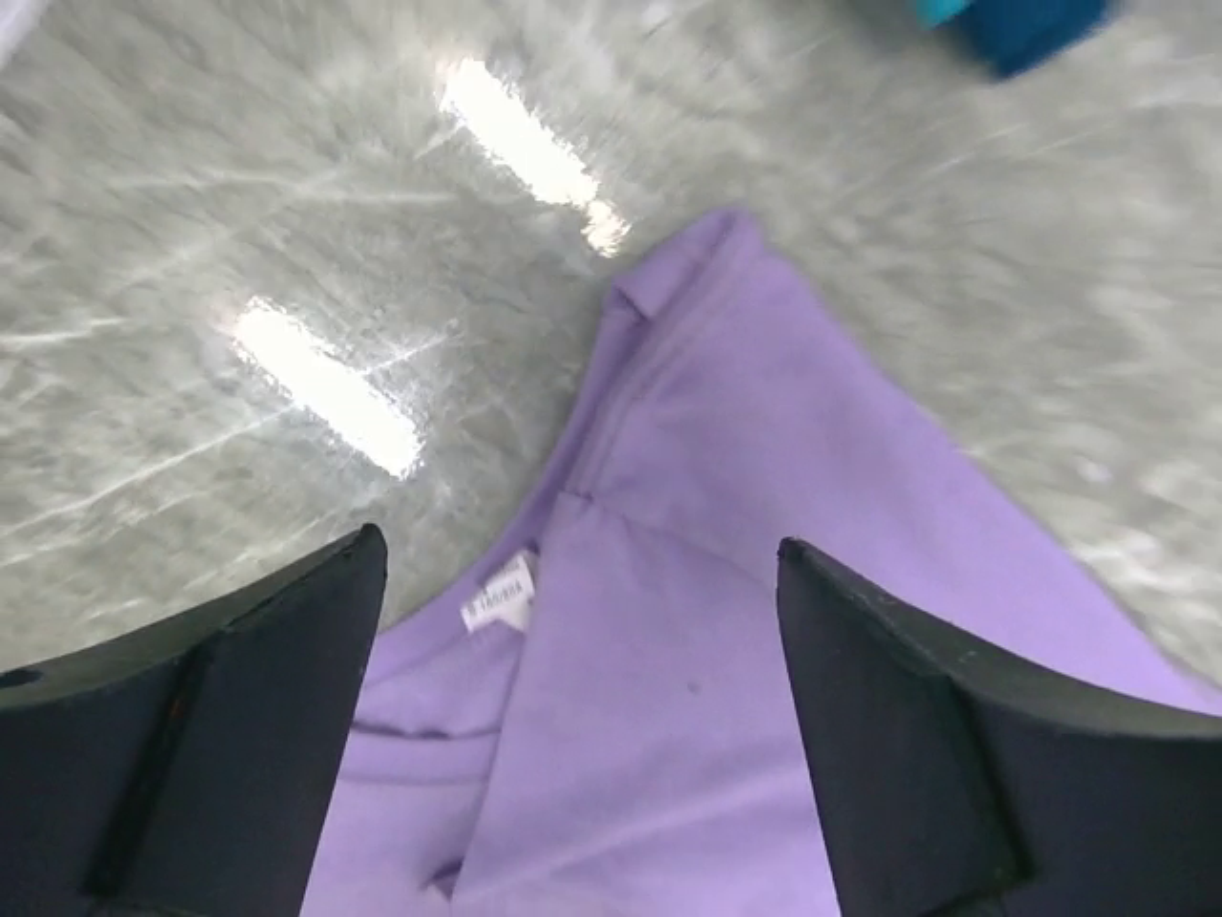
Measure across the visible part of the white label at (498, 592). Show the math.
Physical size ≈ 2.0 cm
Endpoints: (476, 592), (535, 592)
Apparent size = 535 − 476 = 59 px
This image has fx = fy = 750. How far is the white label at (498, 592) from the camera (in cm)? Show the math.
Depth = focal length × physical size / apparent size = 750 × 2.0 / 59 = 25.4 cm
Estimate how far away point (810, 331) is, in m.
0.234
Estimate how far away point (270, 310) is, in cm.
21.7
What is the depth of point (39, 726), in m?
0.060
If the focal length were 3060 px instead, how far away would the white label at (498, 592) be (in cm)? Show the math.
Depth = focal length × physical size / apparent size = 3060 × 2.0 / 59 = 103.7 cm
